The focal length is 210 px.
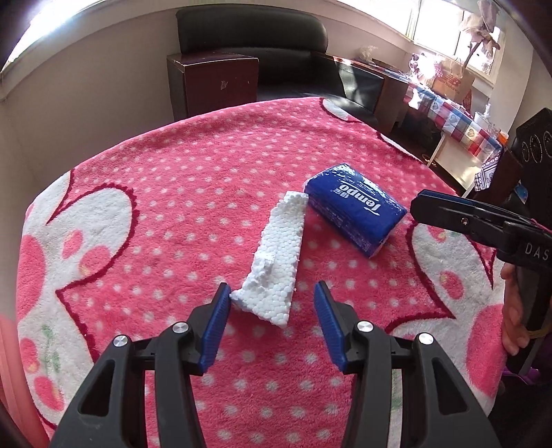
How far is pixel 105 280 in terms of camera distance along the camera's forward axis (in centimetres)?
11.8

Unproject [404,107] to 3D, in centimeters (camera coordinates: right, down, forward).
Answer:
(120.6, -117.5, 144.5)

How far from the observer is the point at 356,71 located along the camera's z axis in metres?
0.668

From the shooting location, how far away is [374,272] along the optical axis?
0.477 feet

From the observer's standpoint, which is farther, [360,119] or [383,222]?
[360,119]

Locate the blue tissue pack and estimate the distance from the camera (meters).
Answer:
[355, 210], 0.143 meters

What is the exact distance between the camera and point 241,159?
0.209 metres

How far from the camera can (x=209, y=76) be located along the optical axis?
0.367 meters

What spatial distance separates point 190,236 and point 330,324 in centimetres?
11.4

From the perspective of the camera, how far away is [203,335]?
7.4cm

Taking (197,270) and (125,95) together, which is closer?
(197,270)

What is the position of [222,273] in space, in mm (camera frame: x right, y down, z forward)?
(-34, 26, 136)

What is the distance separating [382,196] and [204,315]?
0.151 m

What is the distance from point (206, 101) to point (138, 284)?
0.459 metres

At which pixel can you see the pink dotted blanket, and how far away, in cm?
[179,192], 17.4 cm

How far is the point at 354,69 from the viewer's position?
66.7cm

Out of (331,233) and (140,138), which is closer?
(331,233)

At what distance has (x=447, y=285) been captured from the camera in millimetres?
138

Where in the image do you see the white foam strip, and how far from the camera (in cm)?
(276,262), 12.8 cm

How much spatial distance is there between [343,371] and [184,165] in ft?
0.704
